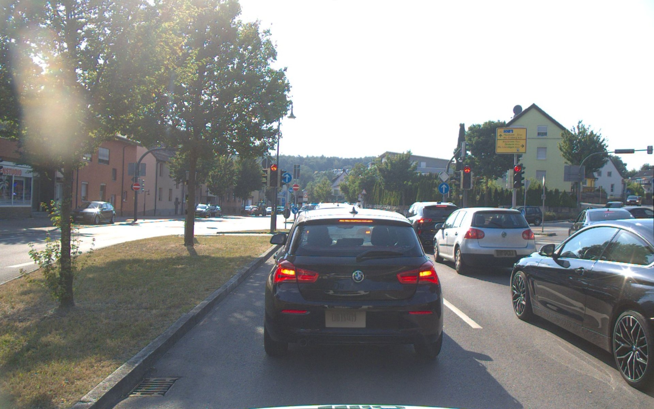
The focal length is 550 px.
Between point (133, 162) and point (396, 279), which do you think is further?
point (133, 162)

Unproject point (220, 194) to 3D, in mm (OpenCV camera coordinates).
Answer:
(-15751, -854, 77541)

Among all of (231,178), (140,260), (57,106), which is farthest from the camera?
(231,178)

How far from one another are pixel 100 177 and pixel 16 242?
28.8 metres

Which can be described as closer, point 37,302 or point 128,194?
point 37,302

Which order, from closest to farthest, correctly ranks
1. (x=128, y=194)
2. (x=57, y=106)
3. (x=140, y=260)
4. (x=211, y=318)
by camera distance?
1. (x=57, y=106)
2. (x=211, y=318)
3. (x=140, y=260)
4. (x=128, y=194)

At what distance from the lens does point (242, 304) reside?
8341 millimetres

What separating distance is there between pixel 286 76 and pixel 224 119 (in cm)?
295

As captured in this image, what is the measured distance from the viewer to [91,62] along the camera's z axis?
6171 mm

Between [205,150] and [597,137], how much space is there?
53482 millimetres

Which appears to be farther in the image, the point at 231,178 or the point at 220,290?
the point at 231,178

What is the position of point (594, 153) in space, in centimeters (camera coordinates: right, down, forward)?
(2532, -440, 5316)

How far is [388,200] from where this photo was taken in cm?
7069

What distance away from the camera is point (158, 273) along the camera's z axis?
1091cm

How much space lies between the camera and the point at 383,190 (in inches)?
2940

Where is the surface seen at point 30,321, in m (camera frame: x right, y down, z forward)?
(-3.53, 1.34, 6.42)

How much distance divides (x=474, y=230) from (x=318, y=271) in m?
7.98

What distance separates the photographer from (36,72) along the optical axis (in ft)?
22.1

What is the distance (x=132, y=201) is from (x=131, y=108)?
5142 cm

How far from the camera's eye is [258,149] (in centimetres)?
1685

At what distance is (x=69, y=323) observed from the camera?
617 centimetres

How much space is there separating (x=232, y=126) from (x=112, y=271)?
22.8 ft

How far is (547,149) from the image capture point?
226ft
